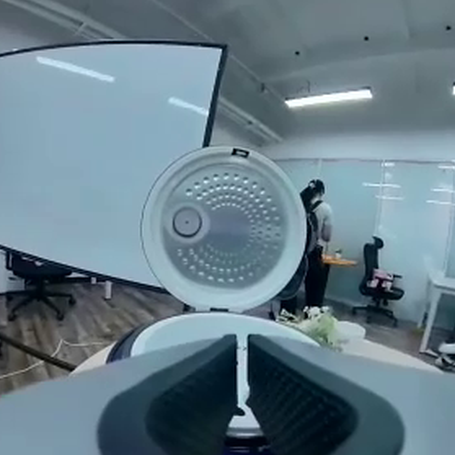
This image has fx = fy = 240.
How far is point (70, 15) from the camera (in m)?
1.71
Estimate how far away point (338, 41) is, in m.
2.92
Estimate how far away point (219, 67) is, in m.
0.78
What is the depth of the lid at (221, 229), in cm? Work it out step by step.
Actual size ≈ 26.6 cm
Edges: (141, 229), (304, 229)
Size in pixels = 304 - 141 = 163 px
Depth = focal length * actual size / size in pixels = 240 * 26.6 / 163 = 39.2 cm
